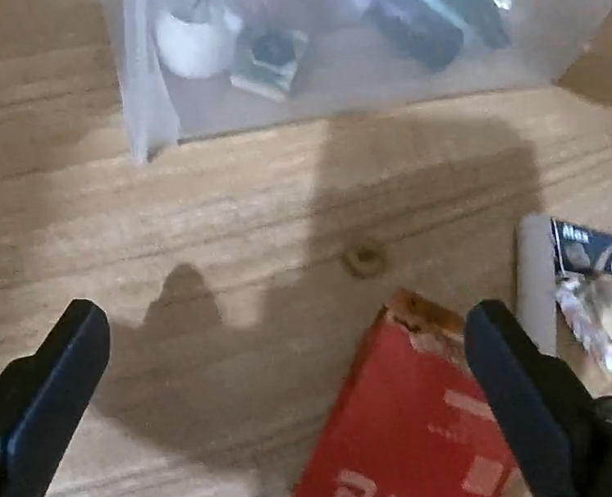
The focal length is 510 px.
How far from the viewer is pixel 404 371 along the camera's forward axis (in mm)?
134

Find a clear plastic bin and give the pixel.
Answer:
(139, 101)

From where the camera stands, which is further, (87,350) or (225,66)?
(225,66)

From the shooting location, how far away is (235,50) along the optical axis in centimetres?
15.3

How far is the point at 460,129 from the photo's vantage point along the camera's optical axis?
227 millimetres

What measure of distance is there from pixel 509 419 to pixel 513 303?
102 mm

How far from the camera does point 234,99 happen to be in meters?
0.177

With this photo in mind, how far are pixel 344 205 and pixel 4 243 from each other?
0.125 m

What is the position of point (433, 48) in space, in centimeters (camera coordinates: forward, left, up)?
(19.5, -5.5, 8.3)

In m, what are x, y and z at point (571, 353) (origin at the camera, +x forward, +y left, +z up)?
(0.176, -0.103, -0.045)

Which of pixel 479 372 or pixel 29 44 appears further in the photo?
pixel 29 44

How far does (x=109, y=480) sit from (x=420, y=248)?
0.134 m

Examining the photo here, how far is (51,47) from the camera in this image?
0.658 feet

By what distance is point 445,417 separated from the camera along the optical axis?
13.0cm

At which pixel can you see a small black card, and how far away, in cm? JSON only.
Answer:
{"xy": [591, 257], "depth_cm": 19.3}

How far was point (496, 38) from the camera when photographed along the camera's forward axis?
20.5cm

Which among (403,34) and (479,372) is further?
(403,34)

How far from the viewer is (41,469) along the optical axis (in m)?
0.073

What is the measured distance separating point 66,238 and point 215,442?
0.275ft
